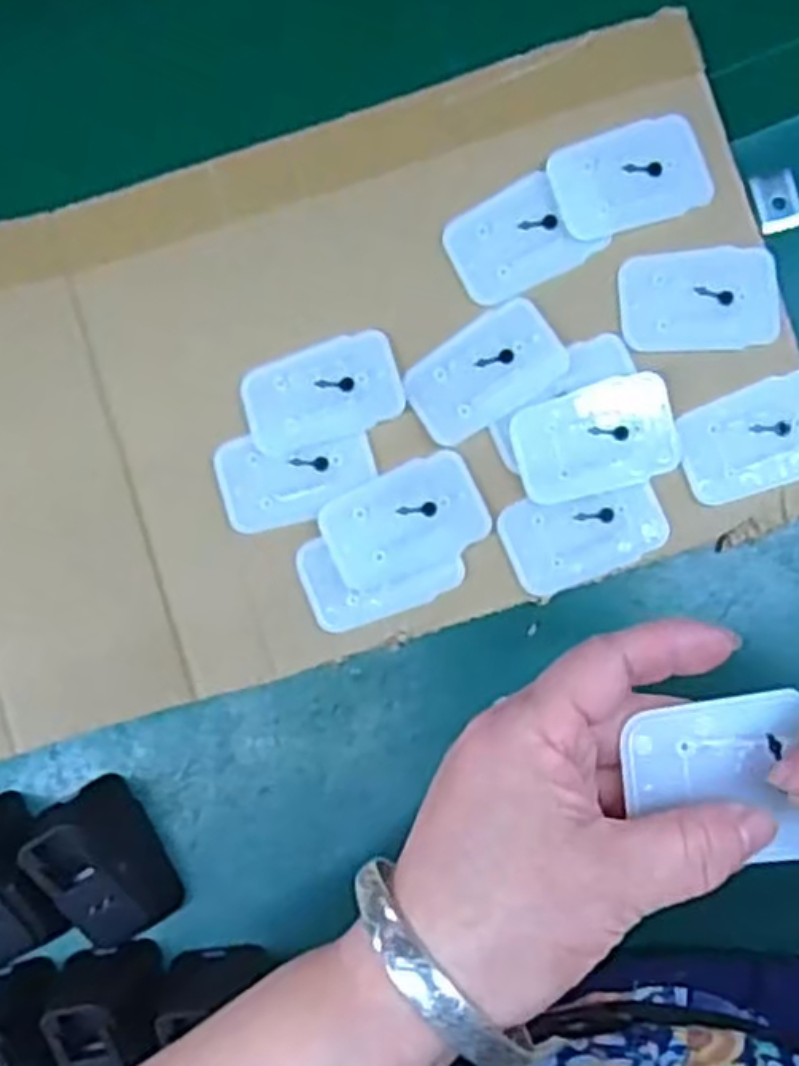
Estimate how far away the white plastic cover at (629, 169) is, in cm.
44.9
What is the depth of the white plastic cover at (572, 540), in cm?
45.0
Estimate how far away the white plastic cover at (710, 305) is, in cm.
45.1
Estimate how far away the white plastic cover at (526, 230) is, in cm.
45.5
